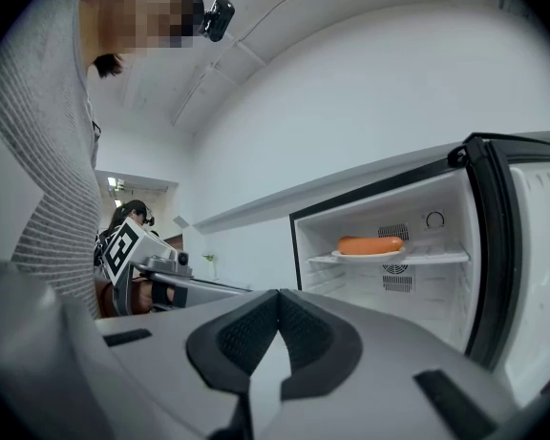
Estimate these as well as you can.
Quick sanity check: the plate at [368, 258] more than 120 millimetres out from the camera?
yes
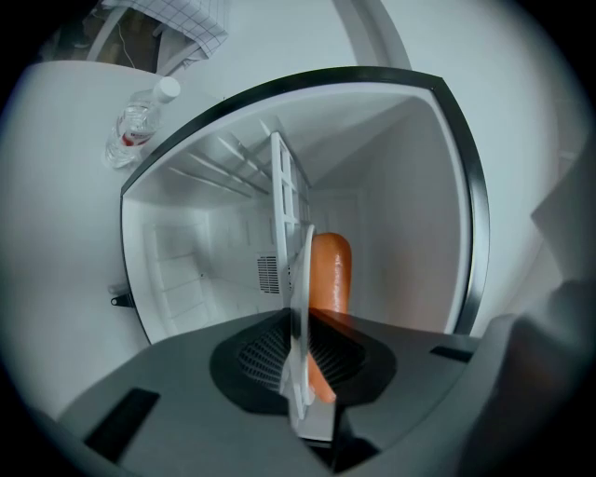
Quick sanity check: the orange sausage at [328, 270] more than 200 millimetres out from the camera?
no
